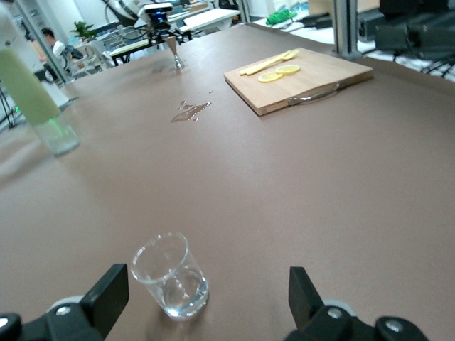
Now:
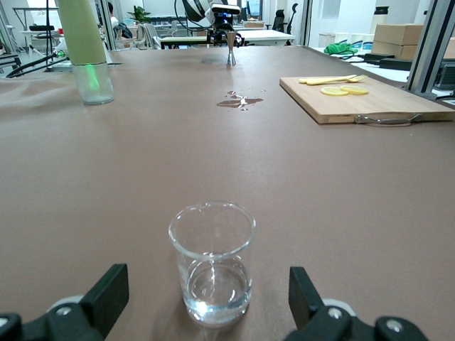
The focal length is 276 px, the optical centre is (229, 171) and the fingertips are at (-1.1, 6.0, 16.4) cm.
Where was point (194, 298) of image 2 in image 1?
[168, 305]
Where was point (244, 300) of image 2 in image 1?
[203, 291]
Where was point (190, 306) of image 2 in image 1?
[167, 311]
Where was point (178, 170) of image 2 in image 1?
[148, 200]
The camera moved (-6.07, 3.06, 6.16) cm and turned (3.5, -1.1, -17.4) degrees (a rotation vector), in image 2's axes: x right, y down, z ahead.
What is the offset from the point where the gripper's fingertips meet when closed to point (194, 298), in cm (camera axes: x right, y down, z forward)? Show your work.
In image 1: (168, 305)
Lens distortion: small
Corrected for the turn = (168, 305) rotated by (-3.5, 1.1, 17.4) degrees = (131, 301)
Disparity in x = 131 − 194 = -63 px
Pixels from centre = 131 − 229 = -98 px
Depth = (focal length × move right − pixels from centre × move ahead) ÷ disparity = (276 × (-6.07) − (-98) × 6.16) ÷ (-63) = (-1675.32 − (-603.68)) ÷ (-63) = -1071.64 ÷ (-63) = 17.0 cm
Right of the camera = (x − centre x) × depth ÷ focal length = (194 − 229) × 17.0 ÷ 276 = -2.2 cm
Down from the camera = (y − centre y) × depth ÷ focal length = (298 − 171) × 17.0 ÷ 276 = 7.8 cm
Offset = (right, down, depth) − fingertips = (-2.2, 7.8, 17.0) − (-1.1, 6.0, 16.4) = (-1.1, 1.8, 0.6) cm
Between the fingers? no
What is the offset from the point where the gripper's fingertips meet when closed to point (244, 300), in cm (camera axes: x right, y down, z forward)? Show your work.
In image 1: (203, 291)
Lens distortion: small
Corrected for the turn = (203, 291) rotated by (-3.5, 1.1, 17.4) degrees = (169, 298)
Disparity in x = 169 − 244 = -75 px
Pixels from centre = 169 − 229 = -60 px
Depth = (focal length × move right − pixels from centre × move ahead) ÷ disparity = (276 × (-6.07) − (-60) × 6.16) ÷ (-75) = (-1675.32 − (-369.6)) ÷ (-75) = -1305.72 ÷ (-75) = 17.4 cm
Right of the camera = (x − centre x) × depth ÷ focal length = (244 − 229) × 17.4 ÷ 276 = 0.9 cm
Down from the camera = (y − centre y) × depth ÷ focal length = (300 − 171) × 17.4 ÷ 276 = 8.1 cm
Offset = (right, down, depth) − fingertips = (0.9, 8.1, 17.4) − (-1.1, 6.0, 16.4) = (2.0, 2.1, 1.0) cm
Between the fingers? no
